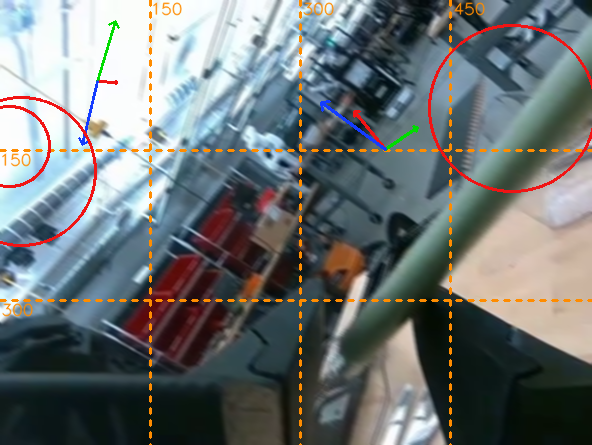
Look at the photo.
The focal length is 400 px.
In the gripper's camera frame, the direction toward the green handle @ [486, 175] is up.
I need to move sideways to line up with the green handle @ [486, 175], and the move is 1.8cm right.
